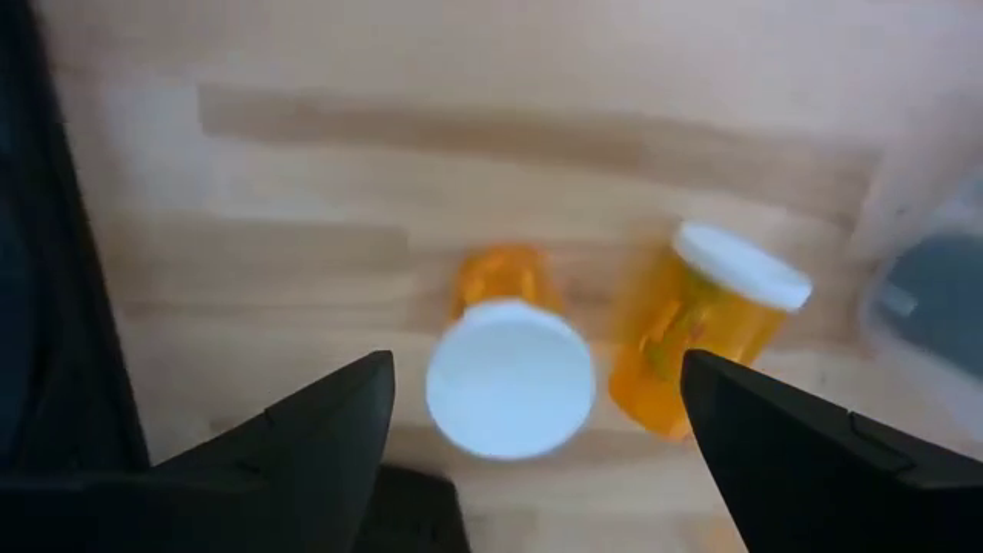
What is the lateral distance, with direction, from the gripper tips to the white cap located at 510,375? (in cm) left 0.6 centimetres
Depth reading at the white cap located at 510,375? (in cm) 13.3 centimetres
